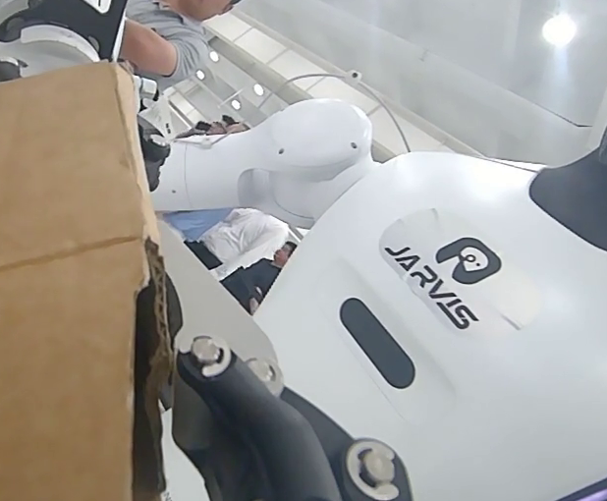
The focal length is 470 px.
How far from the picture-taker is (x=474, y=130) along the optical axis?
17.991 feet

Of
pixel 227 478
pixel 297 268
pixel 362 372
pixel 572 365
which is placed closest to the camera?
pixel 227 478

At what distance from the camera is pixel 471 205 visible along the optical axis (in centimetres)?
36.6

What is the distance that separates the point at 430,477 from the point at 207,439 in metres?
0.269

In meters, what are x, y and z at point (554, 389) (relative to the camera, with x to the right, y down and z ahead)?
(0.132, 0.075, 0.302)

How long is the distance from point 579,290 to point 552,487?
0.113 m

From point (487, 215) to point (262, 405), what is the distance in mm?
306

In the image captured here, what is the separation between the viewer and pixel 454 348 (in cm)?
31.5

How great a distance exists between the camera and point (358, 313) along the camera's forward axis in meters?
0.357

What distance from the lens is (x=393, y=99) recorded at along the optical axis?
5.887 metres

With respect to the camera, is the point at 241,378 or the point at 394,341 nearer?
the point at 241,378

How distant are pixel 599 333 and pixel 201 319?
28.8cm

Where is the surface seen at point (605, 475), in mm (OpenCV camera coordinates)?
(158, 120, 302)

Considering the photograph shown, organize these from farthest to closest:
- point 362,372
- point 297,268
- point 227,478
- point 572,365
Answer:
1. point 297,268
2. point 362,372
3. point 572,365
4. point 227,478

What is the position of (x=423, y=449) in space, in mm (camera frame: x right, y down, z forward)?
(70, 119, 319)

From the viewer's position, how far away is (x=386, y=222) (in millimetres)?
367

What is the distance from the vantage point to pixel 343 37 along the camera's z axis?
18.850 feet

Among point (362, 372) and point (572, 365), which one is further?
point (362, 372)

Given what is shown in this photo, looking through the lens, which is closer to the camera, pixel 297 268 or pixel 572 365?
pixel 572 365

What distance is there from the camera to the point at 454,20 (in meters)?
4.888

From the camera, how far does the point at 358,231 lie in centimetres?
37.3

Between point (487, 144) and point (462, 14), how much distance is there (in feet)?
4.447

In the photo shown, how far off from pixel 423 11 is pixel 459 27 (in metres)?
0.375
